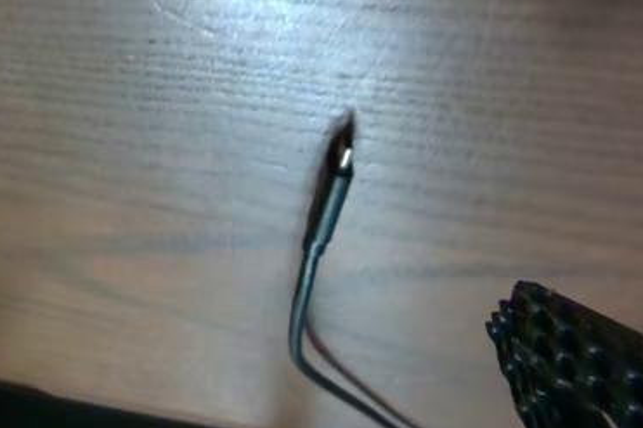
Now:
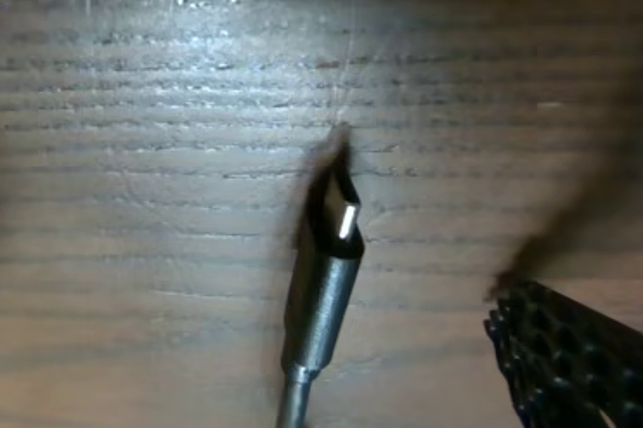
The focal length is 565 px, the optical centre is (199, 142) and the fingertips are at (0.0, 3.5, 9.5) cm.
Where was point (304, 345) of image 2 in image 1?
[316, 229]
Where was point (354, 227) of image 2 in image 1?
[349, 160]
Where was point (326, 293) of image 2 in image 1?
[331, 196]
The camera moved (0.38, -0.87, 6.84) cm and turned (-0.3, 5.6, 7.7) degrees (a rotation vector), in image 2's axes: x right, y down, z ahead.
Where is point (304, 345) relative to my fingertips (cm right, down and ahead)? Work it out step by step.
Match in image 1: (316, 229)
Lens distortion: small
Without the rotation = (316, 229) rotated by (0.3, -5.6, -7.7) degrees = (270, 212)
Disparity in y = 212 - 345 = -133 px
Pixels from centre = 212 - 142 = 70 px
Depth = (focal length * move down - pixels from centre * move ahead) / disparity = (565 * (-0.87) - 70 * 6.84) / (-133) = (-491.55 - 478.8) / (-133) = -970.35 / (-133) = 7.3 cm
Right of the camera = (x - centre x) * depth / focal length = (304 - 199) * 7.3 / 565 = 1.4 cm
Down from the camera = (y - centre y) * depth / focal length = (345 - 142) * 7.3 / 565 = 2.6 cm
Offset = (right, down, depth) - fingertips = (1.4, 2.6, 7.3) - (0.0, 3.5, 9.5) = (1.4, -0.9, -2.2) cm
Is that point where the fingertips would close? maybe
